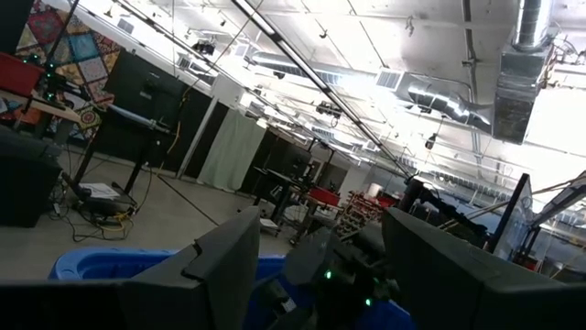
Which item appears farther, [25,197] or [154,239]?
[154,239]

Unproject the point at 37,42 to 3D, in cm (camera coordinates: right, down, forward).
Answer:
(-311.2, -151.1, 354.6)

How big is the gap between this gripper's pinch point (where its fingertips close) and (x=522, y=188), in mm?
992

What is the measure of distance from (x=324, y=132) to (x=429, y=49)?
2678 millimetres

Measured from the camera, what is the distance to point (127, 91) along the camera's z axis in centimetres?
282.1

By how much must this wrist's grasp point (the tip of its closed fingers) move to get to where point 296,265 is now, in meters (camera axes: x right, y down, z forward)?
(-0.009, 0.092, 0.229)

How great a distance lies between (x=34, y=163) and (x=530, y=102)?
12.461ft

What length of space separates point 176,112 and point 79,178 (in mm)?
1143

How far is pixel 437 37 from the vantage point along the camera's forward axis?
288.1cm

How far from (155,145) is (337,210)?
2853 millimetres

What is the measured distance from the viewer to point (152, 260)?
1.139 ft

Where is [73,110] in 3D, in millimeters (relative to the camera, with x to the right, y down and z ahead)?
(-1887, -487, 2494)

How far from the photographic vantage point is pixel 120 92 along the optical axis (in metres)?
2.784

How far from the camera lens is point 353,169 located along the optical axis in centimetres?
541.7

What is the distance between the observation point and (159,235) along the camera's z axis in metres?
2.936

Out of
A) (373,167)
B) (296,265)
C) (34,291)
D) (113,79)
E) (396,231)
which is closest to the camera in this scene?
(34,291)

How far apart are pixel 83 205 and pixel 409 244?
3.355 m

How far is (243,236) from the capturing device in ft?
0.263

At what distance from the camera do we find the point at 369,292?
35.5 centimetres

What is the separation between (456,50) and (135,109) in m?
3.223

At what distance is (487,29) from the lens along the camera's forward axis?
8.167ft

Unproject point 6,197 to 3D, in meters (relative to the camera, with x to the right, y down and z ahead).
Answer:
(-1.931, 0.199, 1.964)

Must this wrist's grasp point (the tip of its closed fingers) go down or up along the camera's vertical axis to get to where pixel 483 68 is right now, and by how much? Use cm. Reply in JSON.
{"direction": "up", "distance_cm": 101.4}

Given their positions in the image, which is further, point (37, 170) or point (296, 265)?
point (37, 170)

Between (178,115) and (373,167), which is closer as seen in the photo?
(178,115)

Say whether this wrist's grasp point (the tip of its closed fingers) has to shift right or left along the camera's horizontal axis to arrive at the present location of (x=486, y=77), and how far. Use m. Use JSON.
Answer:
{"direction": "right", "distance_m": 1.969}

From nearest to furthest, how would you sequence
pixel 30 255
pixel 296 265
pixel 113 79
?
1. pixel 296 265
2. pixel 30 255
3. pixel 113 79
